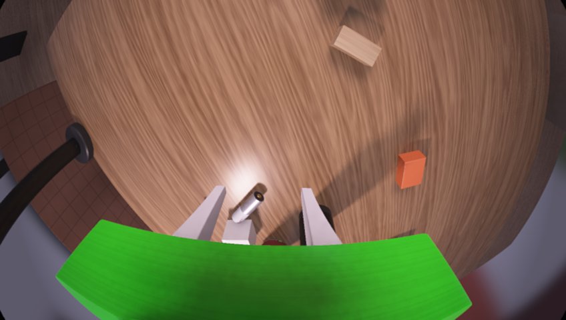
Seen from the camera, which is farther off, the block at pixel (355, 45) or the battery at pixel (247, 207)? The battery.
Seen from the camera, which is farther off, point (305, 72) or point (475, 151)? Point (475, 151).
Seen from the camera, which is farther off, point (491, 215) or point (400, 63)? Point (491, 215).
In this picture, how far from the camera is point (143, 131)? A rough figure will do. 26 cm or so.
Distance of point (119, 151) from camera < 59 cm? Yes
